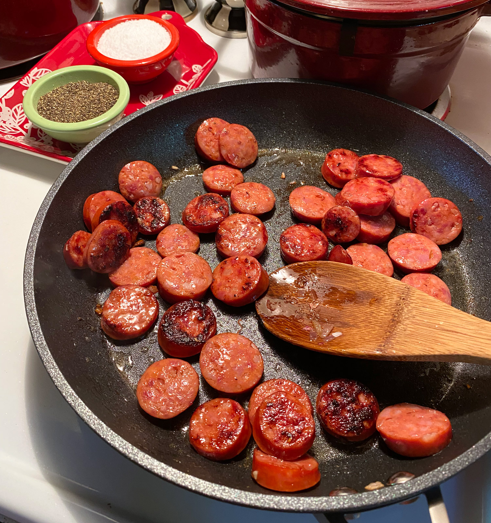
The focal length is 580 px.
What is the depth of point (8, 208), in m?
0.450
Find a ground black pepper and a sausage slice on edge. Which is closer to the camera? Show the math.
Ground black pepper: pixel (77, 102), depth ≈ 45.5 cm
Sausage slice on edge: pixel (414, 430), depth ≈ 33.3 cm
Compare the depths: 33.3 < 45.5
Closer to the camera: sausage slice on edge
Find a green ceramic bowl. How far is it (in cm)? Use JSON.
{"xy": [78, 127], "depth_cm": 43.0}
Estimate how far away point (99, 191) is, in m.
0.416
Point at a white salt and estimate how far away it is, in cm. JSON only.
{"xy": [134, 40], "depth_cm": 49.6}
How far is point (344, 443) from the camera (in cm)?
34.9
